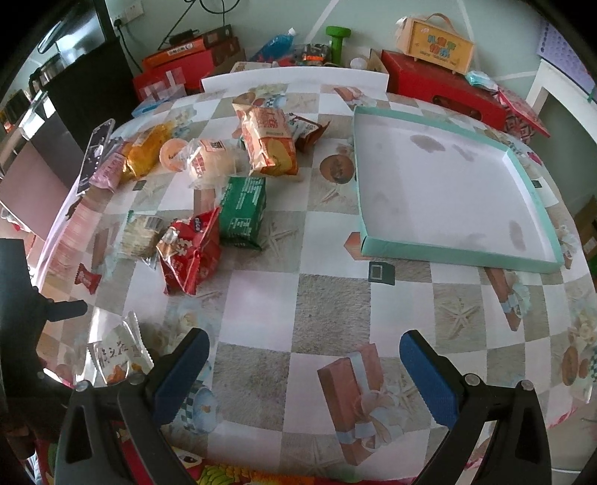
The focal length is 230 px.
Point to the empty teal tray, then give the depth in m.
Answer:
(459,252), 0.173 m

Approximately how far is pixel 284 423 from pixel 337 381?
0.054 m

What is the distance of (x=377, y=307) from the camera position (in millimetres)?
183

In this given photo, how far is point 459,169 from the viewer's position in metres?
0.245

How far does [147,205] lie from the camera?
0.802 ft

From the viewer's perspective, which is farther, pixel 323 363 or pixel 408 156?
pixel 408 156

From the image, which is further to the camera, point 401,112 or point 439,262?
point 401,112

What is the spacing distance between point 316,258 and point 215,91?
1.370 ft

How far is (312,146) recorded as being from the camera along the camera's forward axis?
0.270 meters

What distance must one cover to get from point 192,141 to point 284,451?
1.039 feet

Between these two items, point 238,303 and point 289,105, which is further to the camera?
point 289,105

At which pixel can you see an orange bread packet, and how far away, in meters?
[269, 142], 0.194 meters

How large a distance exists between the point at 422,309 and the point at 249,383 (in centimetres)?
15.8

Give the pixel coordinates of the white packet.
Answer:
[116,354]

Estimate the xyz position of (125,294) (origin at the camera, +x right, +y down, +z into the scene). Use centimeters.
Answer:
(-19.4, 3.5, 19.5)

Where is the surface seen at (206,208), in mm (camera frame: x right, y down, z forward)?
(-107, -60, 234)

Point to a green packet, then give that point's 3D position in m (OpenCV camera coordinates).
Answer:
(243, 209), at (-0.054, -0.049, 0.201)

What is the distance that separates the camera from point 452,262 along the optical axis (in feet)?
0.623

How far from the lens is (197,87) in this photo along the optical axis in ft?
1.497

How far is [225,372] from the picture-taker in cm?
16.5

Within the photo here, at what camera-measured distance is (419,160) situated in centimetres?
25.1

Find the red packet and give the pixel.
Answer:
(190, 254)
